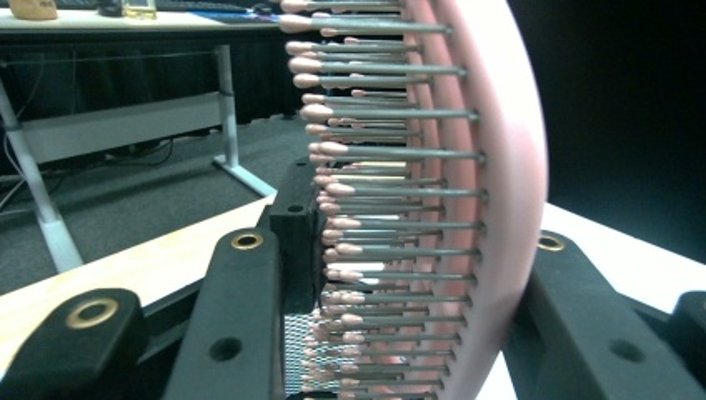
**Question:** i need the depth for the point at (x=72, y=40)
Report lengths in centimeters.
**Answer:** Depth: 76.3 centimeters.

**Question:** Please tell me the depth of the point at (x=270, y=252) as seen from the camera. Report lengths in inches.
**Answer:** The depth is 2.8 inches.

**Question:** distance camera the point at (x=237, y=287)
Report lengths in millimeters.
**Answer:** Around 62 millimeters.

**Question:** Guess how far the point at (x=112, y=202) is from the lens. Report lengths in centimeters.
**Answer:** Approximately 148.5 centimeters.

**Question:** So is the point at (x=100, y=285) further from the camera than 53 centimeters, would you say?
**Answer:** no

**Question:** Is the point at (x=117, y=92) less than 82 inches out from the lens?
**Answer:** yes

